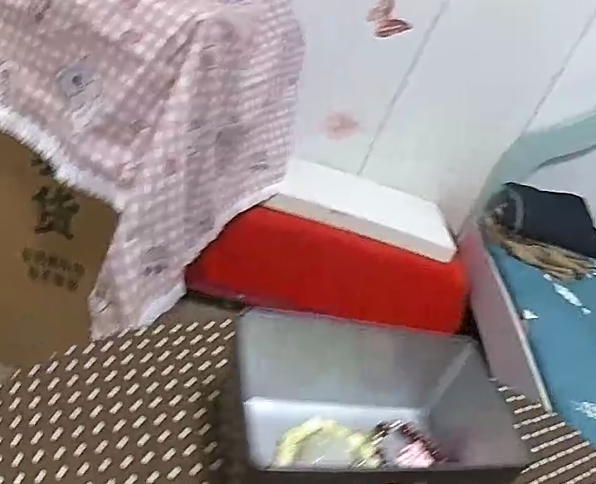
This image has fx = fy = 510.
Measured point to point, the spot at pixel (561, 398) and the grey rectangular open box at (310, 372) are 808 millimeters apart.
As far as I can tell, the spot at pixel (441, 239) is 1383 millimeters from the camera.
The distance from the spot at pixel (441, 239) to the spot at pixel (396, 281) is 174 millimeters.
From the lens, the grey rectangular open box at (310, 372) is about 287 millimeters away.
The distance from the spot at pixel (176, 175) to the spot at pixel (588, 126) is 1274 millimeters.
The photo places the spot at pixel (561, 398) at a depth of 876 millimeters.
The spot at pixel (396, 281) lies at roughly 1367 millimeters from the camera.
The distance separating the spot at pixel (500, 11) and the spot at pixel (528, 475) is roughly 1391 millimeters.
